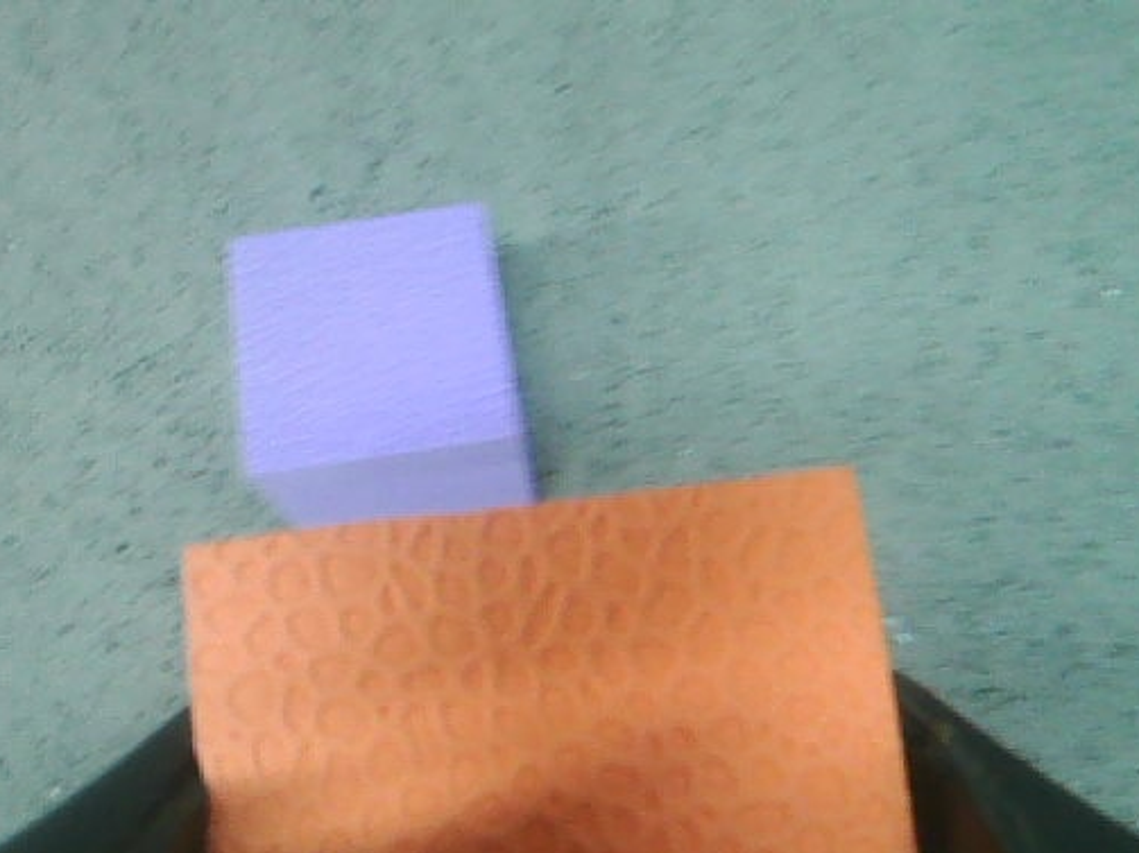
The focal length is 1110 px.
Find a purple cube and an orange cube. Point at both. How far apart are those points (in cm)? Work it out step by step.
Purple cube: at (379, 363), depth ~ 24.5 cm
Orange cube: at (544, 747), depth ~ 9.4 cm
Gap in the image plane ~ 6.3 cm
Depth gap = 24.5 - 9.4 = 15.1 cm
Total distance = sqrt(gap in the image plane**2 + depth gap**2) = sqrt(6.3**2 + 15.1**2) = 16.4 cm
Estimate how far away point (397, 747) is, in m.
0.09
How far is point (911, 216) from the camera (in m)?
0.32
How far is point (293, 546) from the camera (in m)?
0.10
